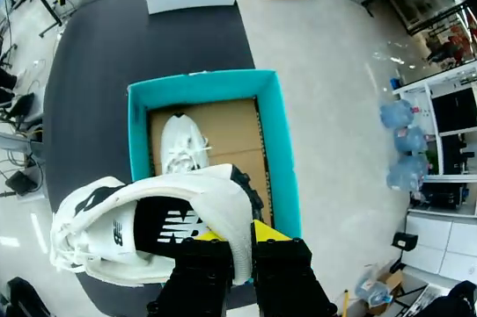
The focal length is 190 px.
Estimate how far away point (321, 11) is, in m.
1.63
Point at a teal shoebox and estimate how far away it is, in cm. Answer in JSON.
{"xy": [259, 84], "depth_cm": 39.6}
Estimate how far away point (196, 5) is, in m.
0.46
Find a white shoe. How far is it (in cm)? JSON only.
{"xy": [183, 141], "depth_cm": 36.4}
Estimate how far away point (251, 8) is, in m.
1.39
